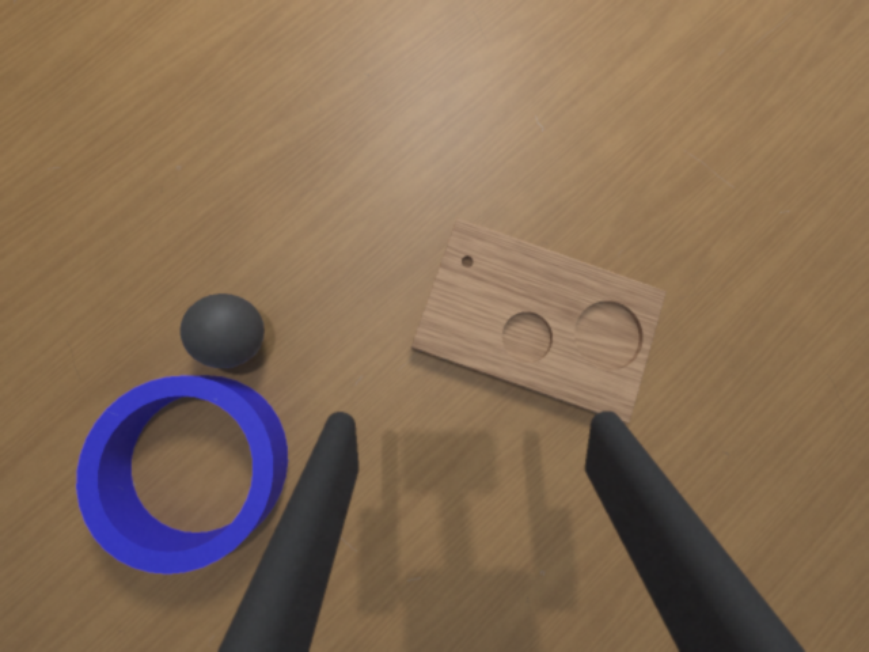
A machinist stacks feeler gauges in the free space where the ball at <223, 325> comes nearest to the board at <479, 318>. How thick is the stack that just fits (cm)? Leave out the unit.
8.0
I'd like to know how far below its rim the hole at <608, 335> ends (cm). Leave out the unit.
0.5
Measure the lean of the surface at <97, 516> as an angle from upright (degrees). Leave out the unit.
89
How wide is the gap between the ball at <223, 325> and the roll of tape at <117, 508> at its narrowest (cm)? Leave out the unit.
0.6
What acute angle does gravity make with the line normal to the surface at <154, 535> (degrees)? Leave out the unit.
90
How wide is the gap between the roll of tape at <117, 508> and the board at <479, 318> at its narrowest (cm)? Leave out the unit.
8.5
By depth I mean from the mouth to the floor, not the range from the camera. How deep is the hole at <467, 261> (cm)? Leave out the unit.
0.5
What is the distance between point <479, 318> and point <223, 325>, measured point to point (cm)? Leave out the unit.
13.4
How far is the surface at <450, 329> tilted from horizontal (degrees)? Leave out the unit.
0
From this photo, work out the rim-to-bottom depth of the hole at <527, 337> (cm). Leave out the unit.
0.5
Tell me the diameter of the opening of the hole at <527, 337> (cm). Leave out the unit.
3.0
